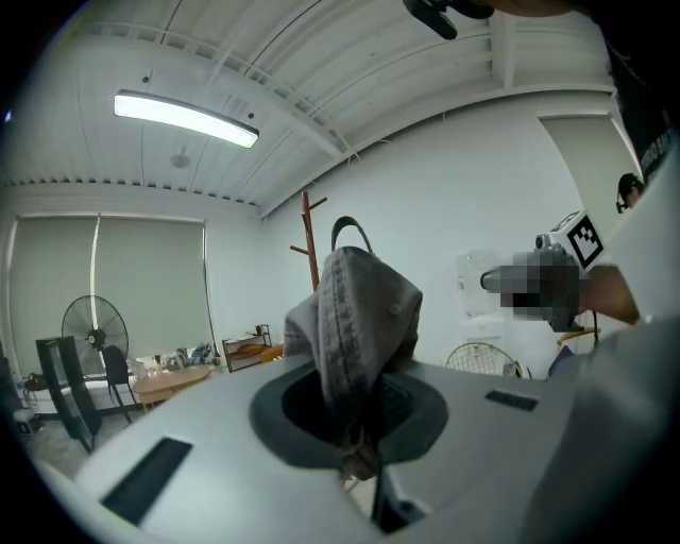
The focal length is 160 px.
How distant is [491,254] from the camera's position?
909mm

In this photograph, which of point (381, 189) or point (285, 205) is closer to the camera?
point (381, 189)

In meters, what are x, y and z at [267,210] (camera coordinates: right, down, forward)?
(-1.314, -1.069, 2.568)

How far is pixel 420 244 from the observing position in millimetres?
1354

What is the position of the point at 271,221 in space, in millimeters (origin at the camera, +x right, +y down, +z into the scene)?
(-1304, -928, 2752)

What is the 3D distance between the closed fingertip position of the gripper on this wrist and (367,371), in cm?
4.6

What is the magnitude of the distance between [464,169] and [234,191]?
295.7 centimetres

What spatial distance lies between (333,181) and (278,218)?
1222 millimetres

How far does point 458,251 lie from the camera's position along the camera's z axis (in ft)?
3.808

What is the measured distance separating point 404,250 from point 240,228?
2.595 m

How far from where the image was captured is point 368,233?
1.653 m

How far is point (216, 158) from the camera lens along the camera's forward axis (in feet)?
4.444

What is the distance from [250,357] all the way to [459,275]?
275.6cm

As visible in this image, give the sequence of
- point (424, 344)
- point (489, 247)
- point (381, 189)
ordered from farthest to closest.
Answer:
1. point (381, 189)
2. point (424, 344)
3. point (489, 247)

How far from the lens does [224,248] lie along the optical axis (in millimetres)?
2201

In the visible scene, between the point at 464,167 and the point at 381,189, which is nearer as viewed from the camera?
the point at 464,167

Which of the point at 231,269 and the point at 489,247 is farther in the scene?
the point at 231,269

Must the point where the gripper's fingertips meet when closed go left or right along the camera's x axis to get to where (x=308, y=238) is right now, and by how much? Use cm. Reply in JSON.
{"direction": "left", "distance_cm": 15.9}

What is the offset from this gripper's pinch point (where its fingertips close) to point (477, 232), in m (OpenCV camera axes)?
(1.096, -0.376, 0.949)

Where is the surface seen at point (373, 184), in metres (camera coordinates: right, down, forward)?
(0.342, -0.951, 1.601)

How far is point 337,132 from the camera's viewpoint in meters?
1.361

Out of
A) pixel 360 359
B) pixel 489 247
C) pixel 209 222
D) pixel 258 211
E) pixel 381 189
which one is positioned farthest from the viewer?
pixel 258 211

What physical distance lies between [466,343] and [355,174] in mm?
1976

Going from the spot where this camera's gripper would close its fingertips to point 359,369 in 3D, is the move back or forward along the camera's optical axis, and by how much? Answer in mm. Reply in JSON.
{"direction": "back", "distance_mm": 45}

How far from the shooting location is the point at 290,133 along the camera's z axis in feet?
4.427

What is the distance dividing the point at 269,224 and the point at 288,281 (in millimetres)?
1206

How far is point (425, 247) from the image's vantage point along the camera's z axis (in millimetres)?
1328
